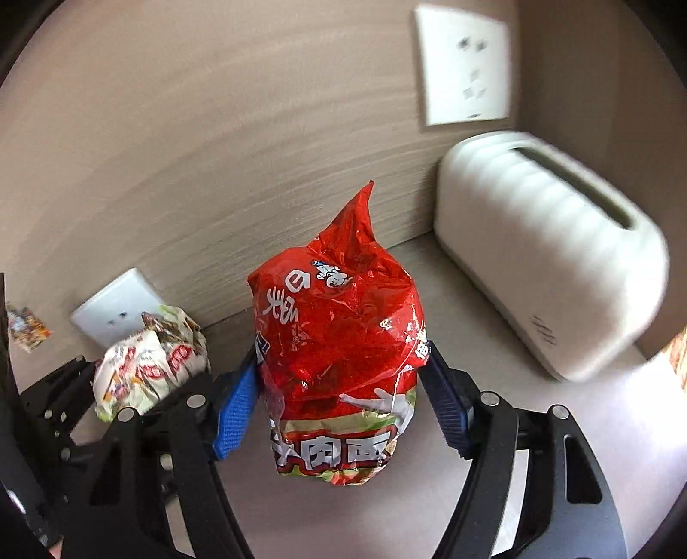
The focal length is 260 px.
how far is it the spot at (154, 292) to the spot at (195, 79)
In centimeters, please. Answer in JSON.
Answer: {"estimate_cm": 14.8}
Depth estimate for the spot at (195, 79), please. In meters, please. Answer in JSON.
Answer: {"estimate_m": 0.088}
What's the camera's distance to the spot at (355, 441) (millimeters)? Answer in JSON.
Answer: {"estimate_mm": 82}
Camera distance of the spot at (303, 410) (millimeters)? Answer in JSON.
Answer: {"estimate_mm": 83}
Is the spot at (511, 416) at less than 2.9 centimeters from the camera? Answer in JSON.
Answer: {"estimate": false}
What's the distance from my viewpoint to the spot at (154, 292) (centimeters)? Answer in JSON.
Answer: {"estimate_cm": 16.2}
